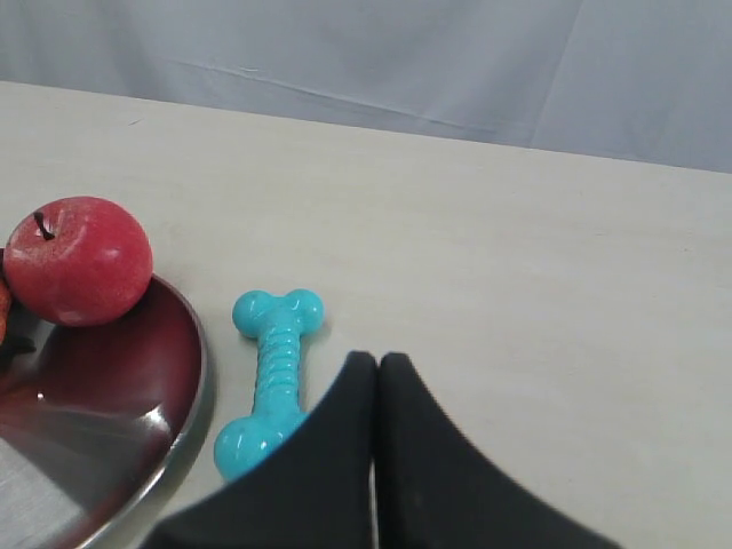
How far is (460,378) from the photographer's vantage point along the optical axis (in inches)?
14.17

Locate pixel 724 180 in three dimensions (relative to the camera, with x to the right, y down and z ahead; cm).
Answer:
(39.6, -7.9, 62.7)

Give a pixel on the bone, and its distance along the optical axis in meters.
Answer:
[271,373], 0.321 meters

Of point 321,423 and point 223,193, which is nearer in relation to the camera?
point 321,423

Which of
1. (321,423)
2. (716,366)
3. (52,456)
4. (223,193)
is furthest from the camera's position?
(223,193)

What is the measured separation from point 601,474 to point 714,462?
2.74 inches

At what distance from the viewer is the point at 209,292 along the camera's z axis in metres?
0.412

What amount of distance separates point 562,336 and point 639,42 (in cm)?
71.8

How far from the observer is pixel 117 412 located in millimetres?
317

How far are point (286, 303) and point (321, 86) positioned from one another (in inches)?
29.13

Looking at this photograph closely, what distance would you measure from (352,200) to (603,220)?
23.8 centimetres

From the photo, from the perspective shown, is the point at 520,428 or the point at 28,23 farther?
the point at 28,23

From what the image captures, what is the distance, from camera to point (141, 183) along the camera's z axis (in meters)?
0.535

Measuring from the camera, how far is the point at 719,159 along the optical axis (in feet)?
3.288

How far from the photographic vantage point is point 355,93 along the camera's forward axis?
1.031m

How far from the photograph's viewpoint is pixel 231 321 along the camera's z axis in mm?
389

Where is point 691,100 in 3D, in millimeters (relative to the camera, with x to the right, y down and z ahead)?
(547, -254, 953)

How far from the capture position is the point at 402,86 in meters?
1.014
